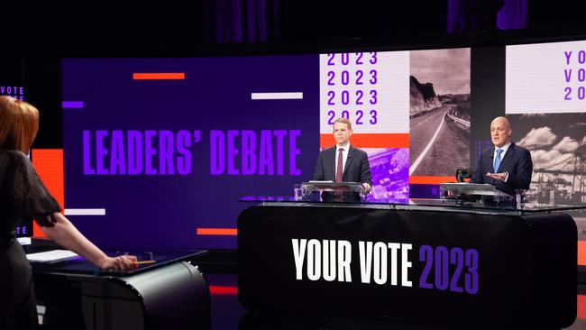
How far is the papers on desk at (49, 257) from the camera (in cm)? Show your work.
Opposite edges: (28, 259), (75, 253)
True size ≈ 21.1 cm
Size in pixels = √((75 − 28)² + (259 − 253)²) = 47 px
Focal length ≈ 570 px
Depth = focal length × true size / size in pixels = 570 × 21.1 / 47 = 255.9 cm
